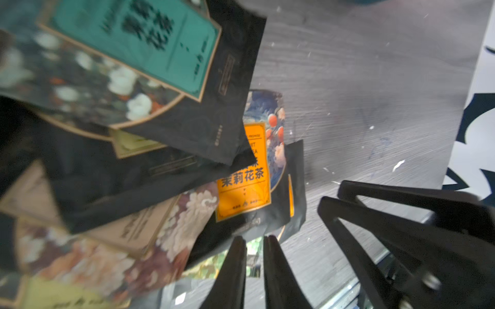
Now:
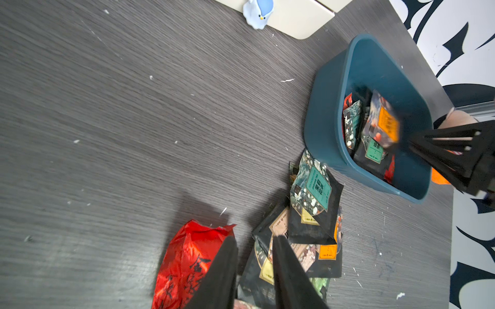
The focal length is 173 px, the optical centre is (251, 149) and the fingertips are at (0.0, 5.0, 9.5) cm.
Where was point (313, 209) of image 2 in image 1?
[131, 103]
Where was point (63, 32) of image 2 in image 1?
out of view
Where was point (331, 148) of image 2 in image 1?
out of view
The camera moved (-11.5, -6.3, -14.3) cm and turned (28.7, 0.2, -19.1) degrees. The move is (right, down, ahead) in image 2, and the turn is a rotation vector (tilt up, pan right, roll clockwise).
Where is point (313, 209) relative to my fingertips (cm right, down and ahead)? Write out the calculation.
Match in image 1: (131, 103)
Lens distortion: small
With the camera's turn undone = (131, 103) rotated by (-28.7, -0.2, 19.1) degrees = (143, 154)
Shift in x = 143 − 313 = -170 px
Pixels from centre = 143 − 251 = -108 px
Depth = (focal length × move right − pixels from centre × move ahead) / shift = (173 × (-11.5) − (-108) × (-14.3)) / (-170) = (-1989.5 − 1544.4) / (-170) = -3533.9 / (-170) = 20.8 cm
Right of the camera ≈ 7.5 cm
Down from the camera ≈ 6.7 cm
Offset = (right, down, depth) − fingertips = (7.5, 6.7, 20.8) − (0.0, 5.0, 9.5) = (7.5, 1.7, 11.3) cm
Is that point where the fingertips would close? no
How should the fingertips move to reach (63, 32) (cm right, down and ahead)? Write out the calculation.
Match in image 1: out of view, so can't triangulate
Depth ≈ 12.9 cm
Right of the camera ≈ -14.1 cm
Down from the camera ≈ -8.2 cm
Offset = (right, down, depth) − fingertips = (-14.1, -8.2, 12.9) − (0.0, 5.0, 9.5) = (-14.1, -13.2, 3.4) cm
Is that point where the fingertips would close? no
